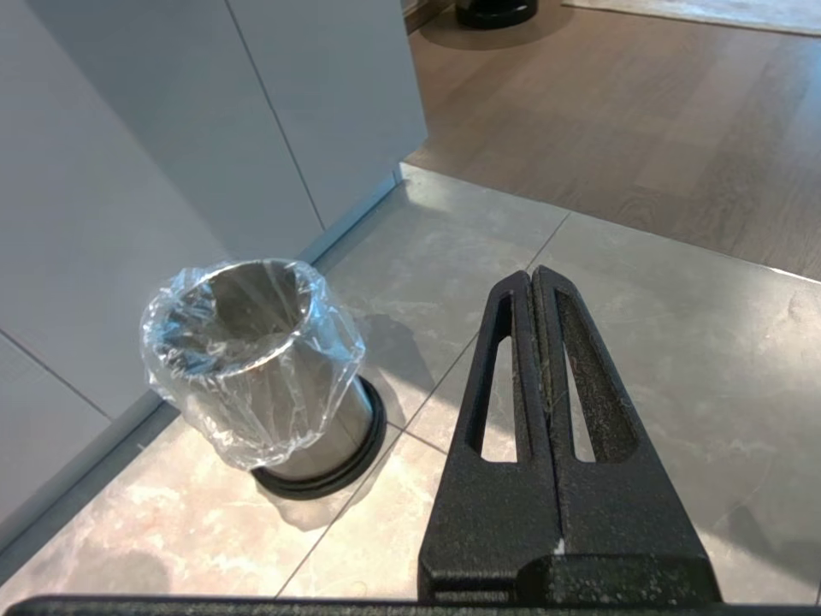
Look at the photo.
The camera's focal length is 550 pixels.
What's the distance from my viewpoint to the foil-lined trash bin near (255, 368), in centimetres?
61.0 centimetres
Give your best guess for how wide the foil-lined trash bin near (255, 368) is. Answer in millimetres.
217 millimetres
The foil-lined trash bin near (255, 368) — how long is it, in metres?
0.373 metres
